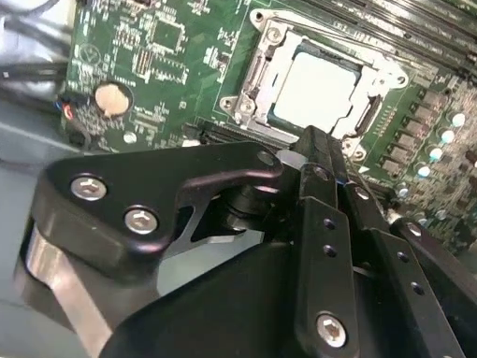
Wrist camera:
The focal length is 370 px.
Measured across, the cpu at (314, 85) comes to 4 cm.
From where the picture was taken, the cpu at (314, 85) is about 22 cm away.
The estimated distance from the motherboard at (173, 38) to the socket at (257, 85) is 6 cm.
